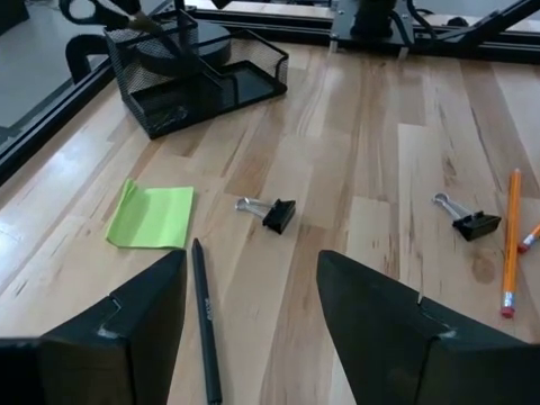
[INFO] the orange pencil @ [514, 181] left-right relation to gripper: right
[INFO] the binder clip @ [475, 224] lateral position vs fingertips: right: 210 millimetres
[INFO] gap fingertips the black pen: 214 millimetres
[INFO] end effector to the orange pencil @ [514, 181] axial: 257 millimetres
